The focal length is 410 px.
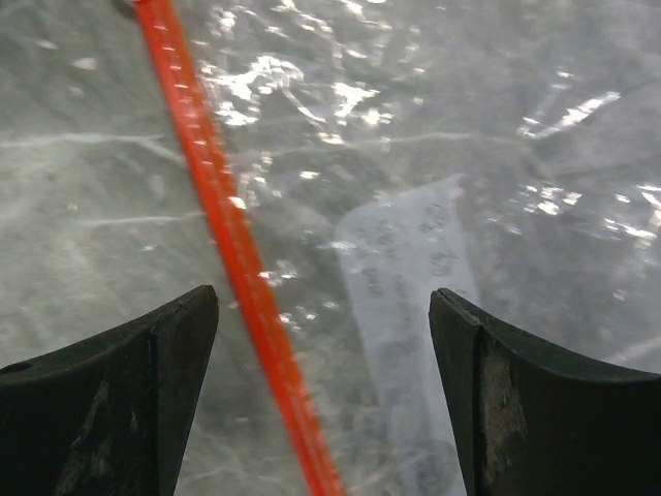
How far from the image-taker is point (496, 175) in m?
0.167

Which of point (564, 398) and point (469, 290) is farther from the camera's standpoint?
point (469, 290)

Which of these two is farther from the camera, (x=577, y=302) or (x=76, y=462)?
(x=577, y=302)

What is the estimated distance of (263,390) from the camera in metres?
0.161

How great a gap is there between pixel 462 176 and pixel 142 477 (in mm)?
145

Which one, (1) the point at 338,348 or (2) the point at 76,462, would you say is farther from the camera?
(1) the point at 338,348

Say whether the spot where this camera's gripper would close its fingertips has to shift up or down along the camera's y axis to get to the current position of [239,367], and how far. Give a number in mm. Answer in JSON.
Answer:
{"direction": "down", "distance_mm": 31}

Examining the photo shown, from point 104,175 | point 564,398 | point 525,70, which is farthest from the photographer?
point 525,70

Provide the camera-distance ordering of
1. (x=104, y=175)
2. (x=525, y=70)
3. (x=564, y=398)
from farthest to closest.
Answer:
(x=525, y=70) > (x=104, y=175) > (x=564, y=398)

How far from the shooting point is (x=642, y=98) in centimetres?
17.4

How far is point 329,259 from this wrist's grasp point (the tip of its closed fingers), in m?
0.015

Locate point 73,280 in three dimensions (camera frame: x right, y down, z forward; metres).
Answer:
(-0.096, 0.013, 0.146)

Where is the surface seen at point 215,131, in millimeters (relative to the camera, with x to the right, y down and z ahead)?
(-45, -41, 147)

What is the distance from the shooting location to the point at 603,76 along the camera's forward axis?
17.0 centimetres

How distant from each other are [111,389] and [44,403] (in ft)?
0.061

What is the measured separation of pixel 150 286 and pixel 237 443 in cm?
7.1

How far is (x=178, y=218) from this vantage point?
150 mm

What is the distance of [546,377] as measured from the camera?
0.070 metres

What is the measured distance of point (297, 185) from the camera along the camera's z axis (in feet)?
0.509

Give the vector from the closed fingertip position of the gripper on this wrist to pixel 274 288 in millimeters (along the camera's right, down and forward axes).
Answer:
(-22, 0, 8)

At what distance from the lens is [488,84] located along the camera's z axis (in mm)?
163

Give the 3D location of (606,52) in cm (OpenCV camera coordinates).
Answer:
(11.3, -8.1, 17.0)

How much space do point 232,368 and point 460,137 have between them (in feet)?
0.422

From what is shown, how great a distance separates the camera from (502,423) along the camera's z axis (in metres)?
0.087

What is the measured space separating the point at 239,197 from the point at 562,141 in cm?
13.6

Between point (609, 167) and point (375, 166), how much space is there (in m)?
0.105

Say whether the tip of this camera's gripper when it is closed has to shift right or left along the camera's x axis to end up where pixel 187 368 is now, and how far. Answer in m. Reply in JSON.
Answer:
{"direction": "left", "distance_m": 0.042}
